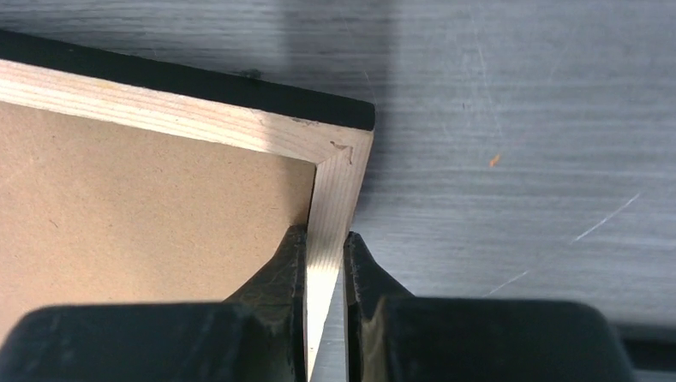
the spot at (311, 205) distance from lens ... 13.0 cm
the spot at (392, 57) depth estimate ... 11.3 cm
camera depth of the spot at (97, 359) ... 3.1 cm
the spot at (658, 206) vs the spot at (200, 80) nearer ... the spot at (200, 80)
